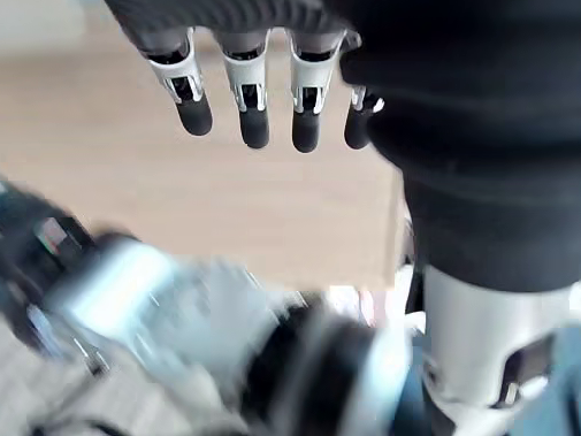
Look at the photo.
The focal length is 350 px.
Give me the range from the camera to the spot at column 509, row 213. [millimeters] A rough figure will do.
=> 61 mm
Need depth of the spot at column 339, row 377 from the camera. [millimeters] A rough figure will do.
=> 181 mm
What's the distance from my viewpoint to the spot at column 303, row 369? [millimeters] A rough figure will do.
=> 185 mm
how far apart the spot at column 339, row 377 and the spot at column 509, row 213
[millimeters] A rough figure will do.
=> 146 mm
